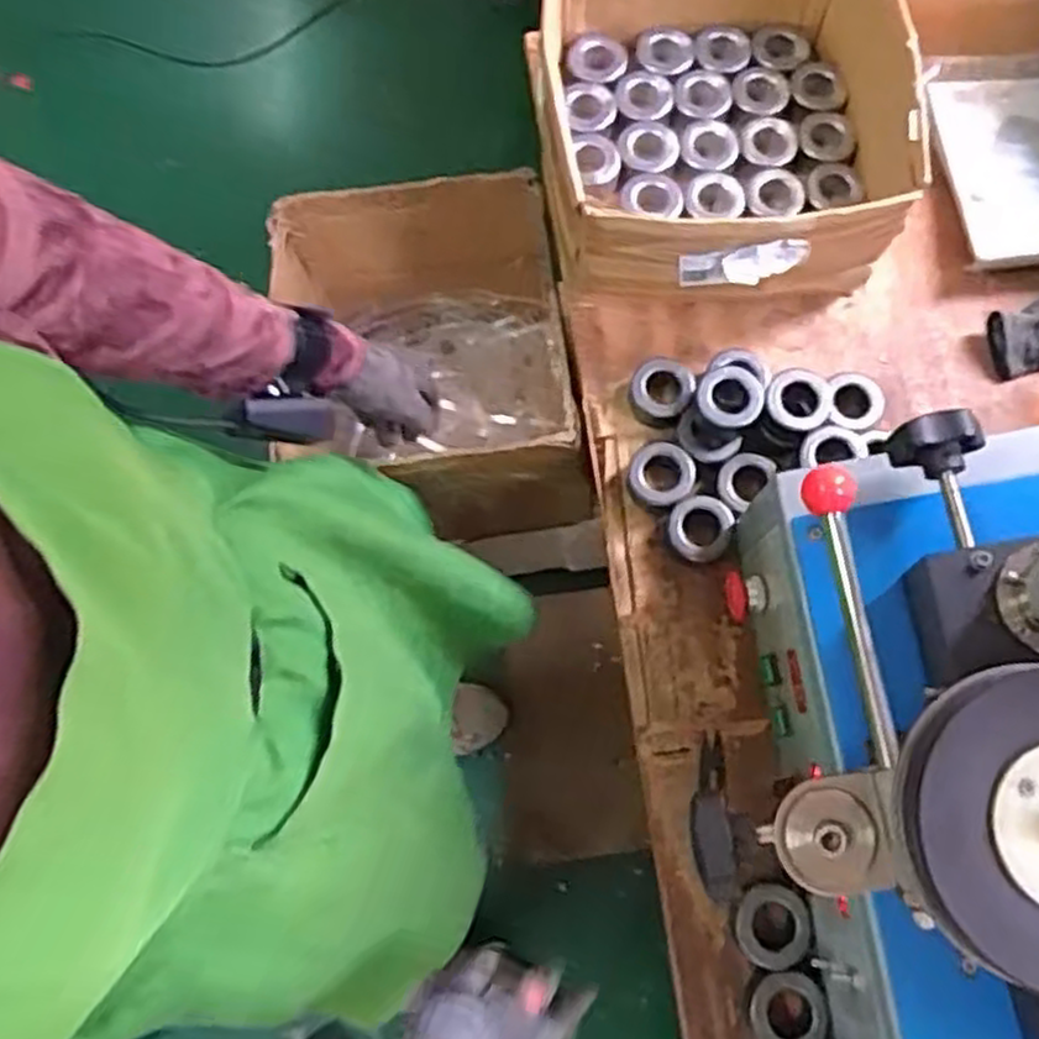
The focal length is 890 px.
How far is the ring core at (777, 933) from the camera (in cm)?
72.3
